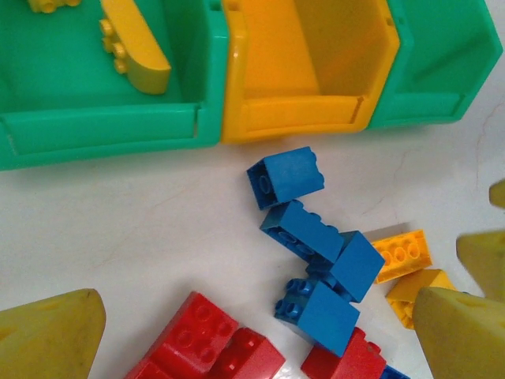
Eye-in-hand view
If the large red lego seen at 361,362 were moved to the opposite side of the gripper, would it then be to the left of the gripper from the camera's view? -> yes
If pixel rows were numbered from the bottom of the photo upward, which of the blue lego seen at 288,175 or the large red lego seen at 361,362 would sit on a lower-numbered row? -> the large red lego
When a scanner sweeps this picture from top to bottom, does it reach the large red lego seen at 361,362 earlier than the blue lego seen at 288,175? -> no
